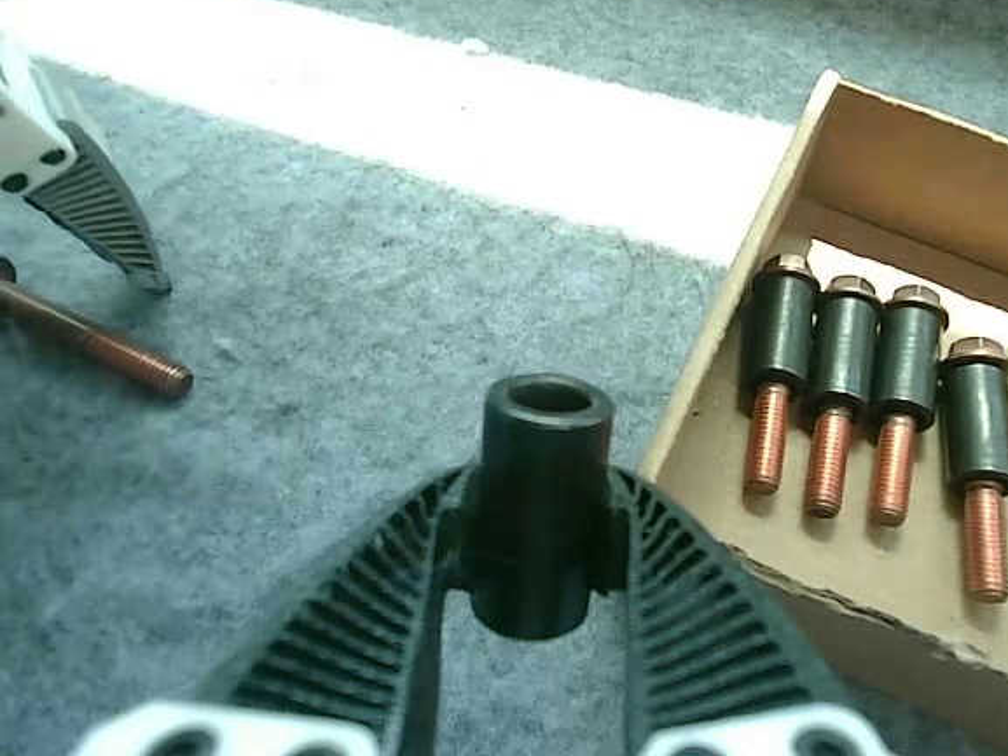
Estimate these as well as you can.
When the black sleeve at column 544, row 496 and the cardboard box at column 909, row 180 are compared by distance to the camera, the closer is the black sleeve.
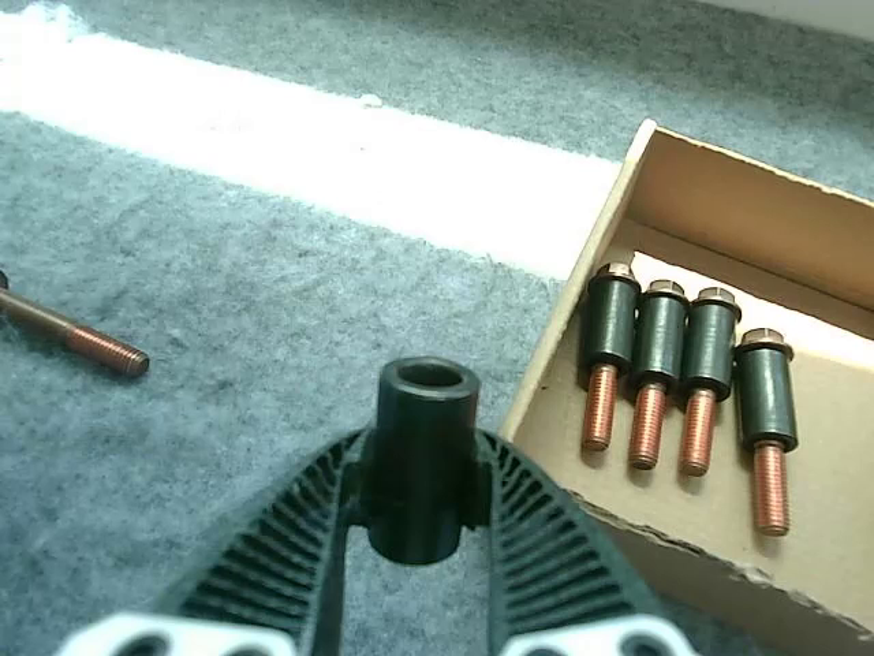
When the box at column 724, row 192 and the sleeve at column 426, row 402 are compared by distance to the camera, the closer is the sleeve.
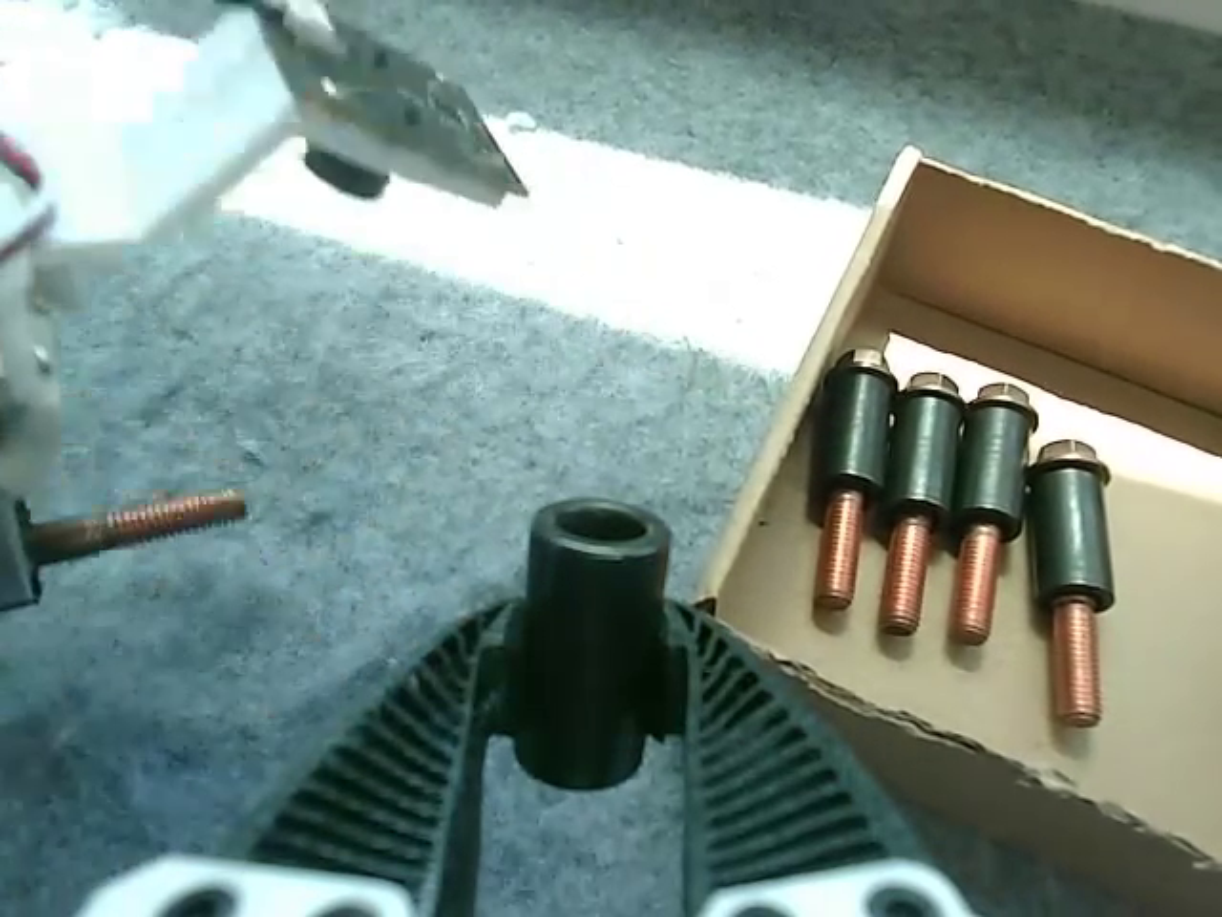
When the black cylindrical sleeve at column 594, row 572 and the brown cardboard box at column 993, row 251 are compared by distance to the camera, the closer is the black cylindrical sleeve.
